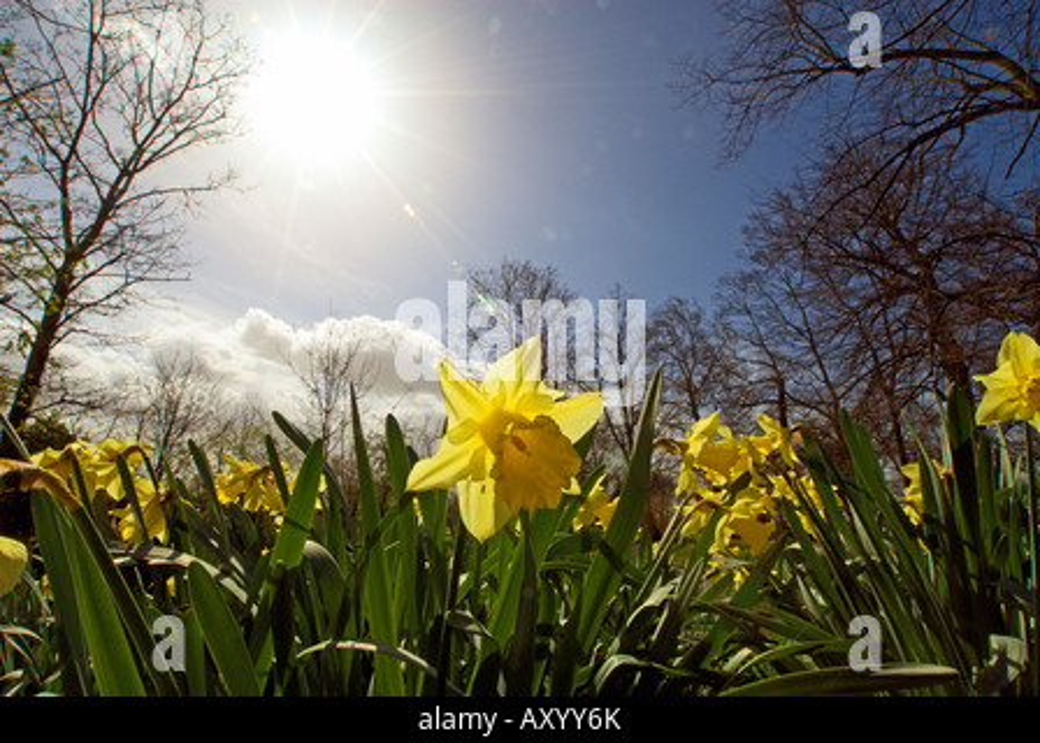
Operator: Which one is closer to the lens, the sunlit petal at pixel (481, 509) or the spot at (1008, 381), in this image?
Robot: The sunlit petal at pixel (481, 509).
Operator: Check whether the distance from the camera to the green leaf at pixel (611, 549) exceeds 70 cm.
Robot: Nope.
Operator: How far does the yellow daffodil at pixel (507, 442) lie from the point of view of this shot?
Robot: 31.9 cm.
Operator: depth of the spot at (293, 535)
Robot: 33.8 cm.
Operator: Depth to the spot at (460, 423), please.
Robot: 31.8 cm.
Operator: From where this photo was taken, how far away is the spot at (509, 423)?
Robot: 32.0 cm.
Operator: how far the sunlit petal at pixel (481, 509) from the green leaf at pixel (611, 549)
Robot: 7.3 cm.
